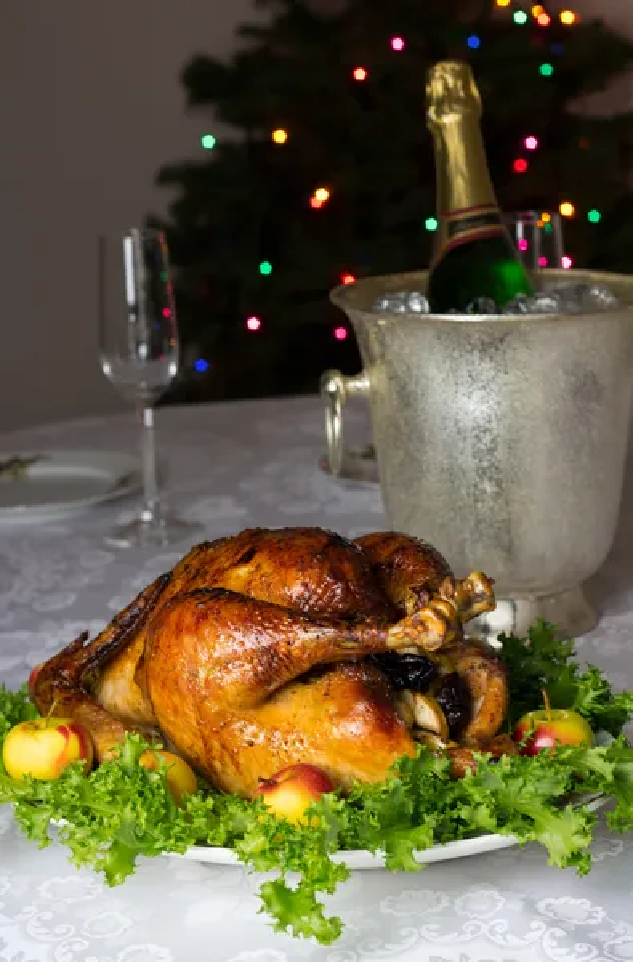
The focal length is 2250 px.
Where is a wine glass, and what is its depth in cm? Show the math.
Position in the image: (141, 359)
Edges: (132, 228), (151, 542)
Apparent size = sqrt((151 - 132)^2 + (542 - 228)^2) = 315 px
True size ≈ 26.0 cm
Distance from the camera = focal length * true size / apparent size = 2250 * 26.0 / 315 = 185.7 cm
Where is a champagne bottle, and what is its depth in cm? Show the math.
Position in the image: (465, 202)
Edges: (449, 61), (478, 299)
Apparent size = sqrt((478 - 449)^2 + (299 - 61)^2) = 240 px
True size ≈ 19.0 cm
Distance from the camera = focal length * true size / apparent size = 2250 * 19.0 / 240 = 178.1 cm
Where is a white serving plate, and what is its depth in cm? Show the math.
Position in the image: (378, 860)
Edges: (167, 856), (606, 802)
Apparent size = sqrt((606 - 167)^2 + (856 - 802)^2) = 442 px
True size ≈ 23.4 cm
Distance from the camera = focal length * true size / apparent size = 2250 * 23.4 / 442 = 119.1 cm
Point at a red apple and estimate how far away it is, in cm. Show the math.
Position in the image: (552, 730)
Edges: (513, 733), (590, 728)
Apparent size = sqrt((590 - 513)^2 + (733 - 728)^2) = 77 px
True size ≈ 4.4 cm
Distance from the camera = focal length * true size / apparent size = 2250 * 4.4 / 77 = 128.6 cm
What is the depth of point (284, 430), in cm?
224.2
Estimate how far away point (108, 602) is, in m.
1.718
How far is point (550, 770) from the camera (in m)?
1.201
